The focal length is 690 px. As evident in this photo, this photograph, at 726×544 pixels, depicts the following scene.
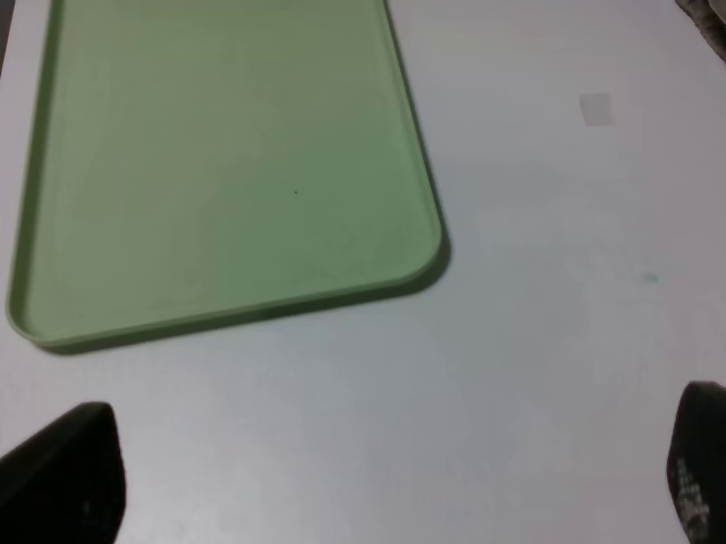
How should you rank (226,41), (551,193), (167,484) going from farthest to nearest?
(226,41), (551,193), (167,484)

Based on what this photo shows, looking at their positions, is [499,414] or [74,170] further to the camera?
[74,170]

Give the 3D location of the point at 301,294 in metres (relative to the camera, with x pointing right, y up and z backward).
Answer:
(-0.034, -0.015, -0.383)

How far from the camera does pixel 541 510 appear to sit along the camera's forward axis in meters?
0.32

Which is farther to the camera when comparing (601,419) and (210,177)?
(210,177)

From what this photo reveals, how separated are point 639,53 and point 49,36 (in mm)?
410

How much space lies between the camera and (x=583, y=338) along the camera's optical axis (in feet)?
1.20

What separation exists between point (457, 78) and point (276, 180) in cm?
14.6

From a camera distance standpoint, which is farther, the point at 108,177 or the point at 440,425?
the point at 108,177

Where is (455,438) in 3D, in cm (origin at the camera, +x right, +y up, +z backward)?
(4.6, -8.4, -34.2)

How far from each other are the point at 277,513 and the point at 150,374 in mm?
104

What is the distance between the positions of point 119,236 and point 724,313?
33.9 centimetres

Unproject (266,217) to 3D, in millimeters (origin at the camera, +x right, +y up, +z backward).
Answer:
(-57, 30, -411)

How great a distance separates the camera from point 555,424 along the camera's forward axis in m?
0.34

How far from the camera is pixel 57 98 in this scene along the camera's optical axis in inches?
18.52

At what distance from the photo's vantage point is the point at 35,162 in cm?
43.9

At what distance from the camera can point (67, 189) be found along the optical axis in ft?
1.41

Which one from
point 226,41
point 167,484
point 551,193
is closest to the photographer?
point 167,484

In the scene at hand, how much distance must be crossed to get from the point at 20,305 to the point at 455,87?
30.0cm

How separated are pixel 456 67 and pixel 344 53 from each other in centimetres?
7.8

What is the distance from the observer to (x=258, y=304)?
37.9 cm

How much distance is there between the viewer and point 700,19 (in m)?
0.47

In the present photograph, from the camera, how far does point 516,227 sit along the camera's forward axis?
0.40m
